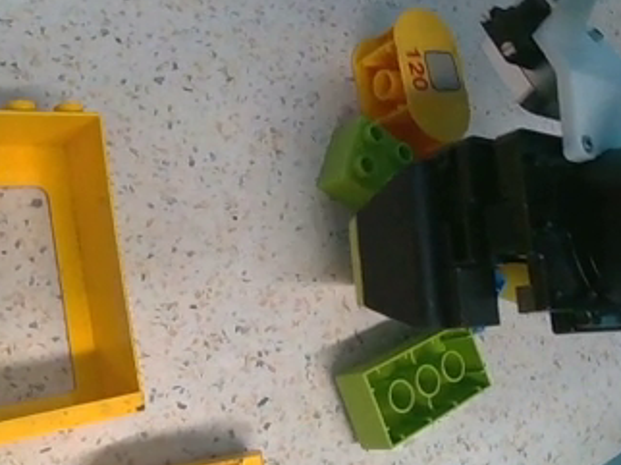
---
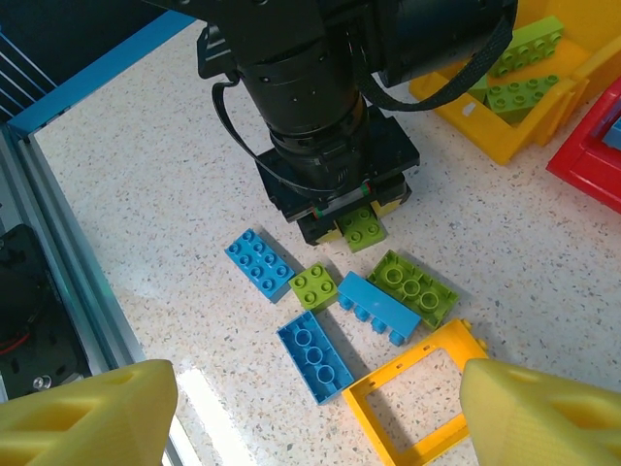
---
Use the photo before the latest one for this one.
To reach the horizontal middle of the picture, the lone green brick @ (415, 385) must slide left.
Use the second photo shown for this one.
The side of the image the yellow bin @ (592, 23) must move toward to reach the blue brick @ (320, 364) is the left.
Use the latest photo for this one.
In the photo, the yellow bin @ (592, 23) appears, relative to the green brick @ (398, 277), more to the right.
